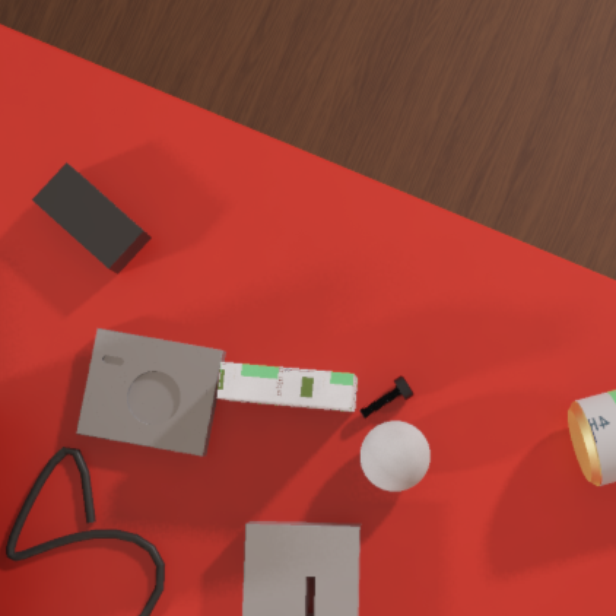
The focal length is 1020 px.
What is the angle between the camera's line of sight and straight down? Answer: 9 deg
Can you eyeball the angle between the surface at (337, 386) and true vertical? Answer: 90 deg
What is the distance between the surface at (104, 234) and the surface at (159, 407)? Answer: 11.3 centimeters
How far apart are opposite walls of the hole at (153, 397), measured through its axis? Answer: 3.4 centimeters
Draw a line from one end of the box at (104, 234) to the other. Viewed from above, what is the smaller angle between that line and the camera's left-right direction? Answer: 42 deg
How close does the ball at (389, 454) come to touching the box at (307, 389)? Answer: 1.6 centimeters
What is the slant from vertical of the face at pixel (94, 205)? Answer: 90 deg
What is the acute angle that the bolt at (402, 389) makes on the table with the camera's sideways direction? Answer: 32 deg
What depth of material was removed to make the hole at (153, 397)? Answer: 0.4 centimeters
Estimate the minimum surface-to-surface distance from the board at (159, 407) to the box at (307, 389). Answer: 0.8 centimeters
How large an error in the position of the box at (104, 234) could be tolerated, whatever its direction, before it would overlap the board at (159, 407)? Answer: 3.7 centimeters
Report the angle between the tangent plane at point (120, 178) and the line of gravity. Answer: 90 deg
